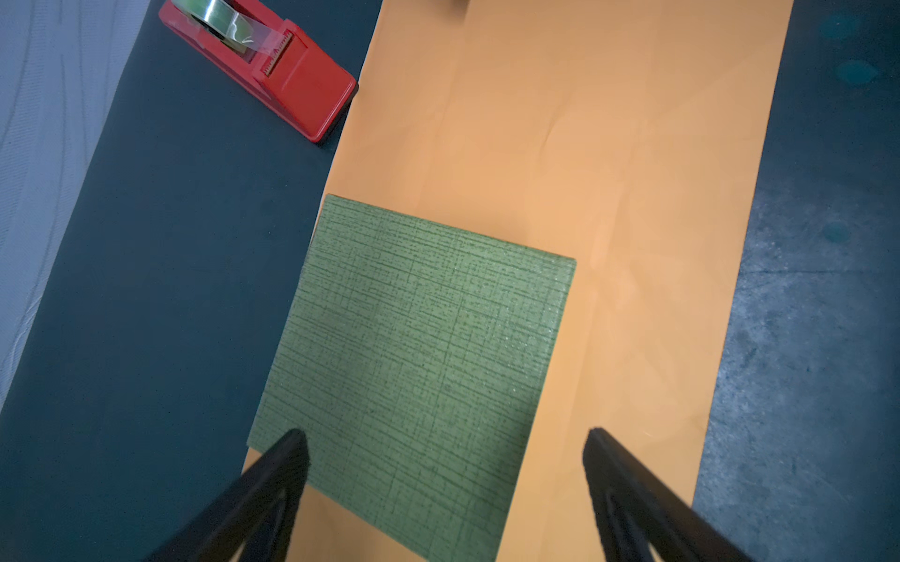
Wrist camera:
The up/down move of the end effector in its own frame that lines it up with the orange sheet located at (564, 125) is 7.7 centimeters up.
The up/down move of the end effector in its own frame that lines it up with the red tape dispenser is 12.4 centimeters up.
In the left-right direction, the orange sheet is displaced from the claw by 7.8 centimeters to the right.
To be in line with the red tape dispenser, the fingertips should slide 13.3 centimeters to the left.
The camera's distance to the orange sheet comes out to 20.9 centimeters.
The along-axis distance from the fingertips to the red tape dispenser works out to 20.5 centimeters.
